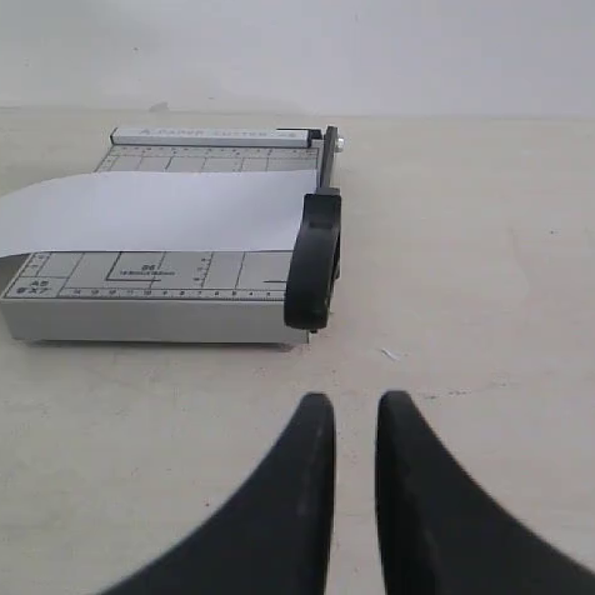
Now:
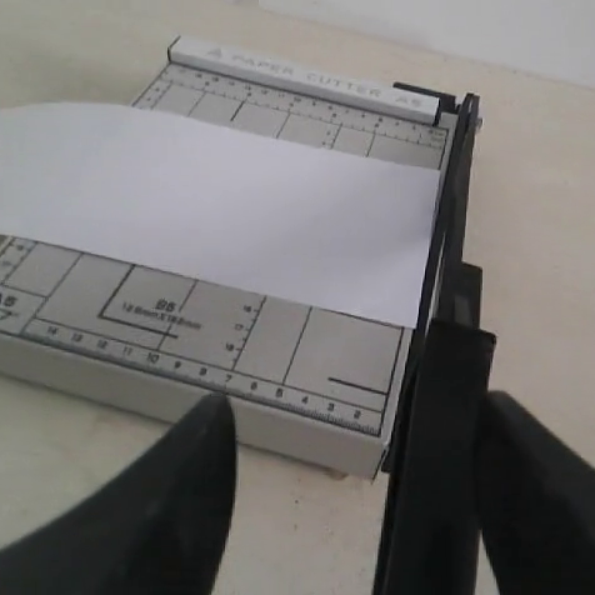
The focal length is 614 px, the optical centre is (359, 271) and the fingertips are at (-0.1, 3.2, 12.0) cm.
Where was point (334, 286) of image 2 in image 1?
[257, 239]
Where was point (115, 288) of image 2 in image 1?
[112, 265]
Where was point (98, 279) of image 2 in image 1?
[99, 263]
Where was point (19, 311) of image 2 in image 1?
[52, 287]
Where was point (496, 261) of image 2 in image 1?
[369, 223]
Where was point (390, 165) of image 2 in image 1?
[282, 172]
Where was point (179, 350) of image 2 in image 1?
[163, 286]
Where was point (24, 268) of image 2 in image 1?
[47, 266]
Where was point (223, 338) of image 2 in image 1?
[190, 275]
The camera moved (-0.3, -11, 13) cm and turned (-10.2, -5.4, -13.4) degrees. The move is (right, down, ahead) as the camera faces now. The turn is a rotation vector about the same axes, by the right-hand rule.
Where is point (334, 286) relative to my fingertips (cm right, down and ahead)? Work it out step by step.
Same point in image 1: (257, 239)
Lens distortion: small
Corrected for the turn = (257, 239) rotated by (10.2, 5.4, 13.4) degrees = (337, 112)
Parallax in y = 112 − 286 = -174 px
Pixels from centre = 112 − 271 = -159 px
Depth = (focal length × move down − pixels from centre × move ahead) / parallax = (614 × (-11) − (-159) × 13) / (-174) = (-6754 − (-2067)) / (-174) = -4687 / (-174) = 26.9 cm
Right of the camera = (x − centre x) × depth / focal length = (334 − 359) × 26.9 / 614 = -1.1 cm
Down from the camera = (y − centre y) × depth / focal length = (286 − 271) × 26.9 / 614 = 0.7 cm
From the fingertips = (right, down, depth) − fingertips = (-1.1, 0.7, 26.9) − (-0.1, 3.2, 12.0) = (-1.0, -2.5, 14.9) cm
Would the fingertips close on that exact spot? no
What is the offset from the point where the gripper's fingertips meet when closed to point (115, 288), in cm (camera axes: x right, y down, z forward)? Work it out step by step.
Same point in image 1: (112, 265)
Lens distortion: small
Corrected for the turn = (112, 265) rotated by (10.2, 5.4, 13.4) degrees = (192, 107)
Parallax in y = 107 − 288 = -181 px
Pixels from centre = 107 − 271 = -164 px
Depth = (focal length × move down − pixels from centre × move ahead) / parallax = (614 × (-11) − (-164) × 13) / (-181) = (-6754 − (-2132)) / (-181) = -4622 / (-181) = 25.5 cm
Right of the camera = (x − centre x) × depth / focal length = (115 − 359) × 25.5 / 614 = -10.1 cm
Down from the camera = (y − centre y) × depth / focal length = (288 − 271) × 25.5 / 614 = 0.7 cm
From the fingertips = (right, down, depth) − fingertips = (-10.1, 0.7, 25.5) − (-0.1, 3.2, 12.0) = (-10.0, -2.5, 13.5) cm
Would the fingertips close on that exact spot? no
